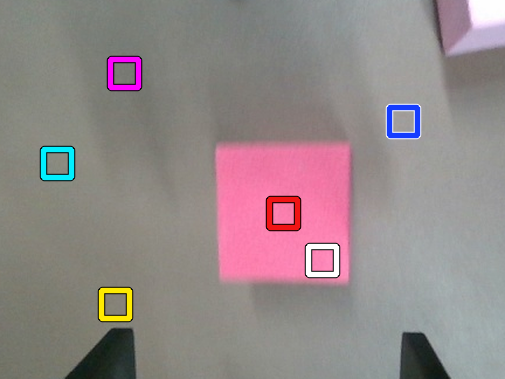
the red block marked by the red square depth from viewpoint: 19.9 centimetres
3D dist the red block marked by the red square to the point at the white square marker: 2.7 centimetres
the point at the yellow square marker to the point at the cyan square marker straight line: 9.3 centimetres
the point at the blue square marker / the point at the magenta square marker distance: 16.2 centimetres
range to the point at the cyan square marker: 28.6 centimetres
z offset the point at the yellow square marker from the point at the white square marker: 9.0 centimetres
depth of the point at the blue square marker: 24.0 centimetres
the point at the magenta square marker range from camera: 27.1 centimetres
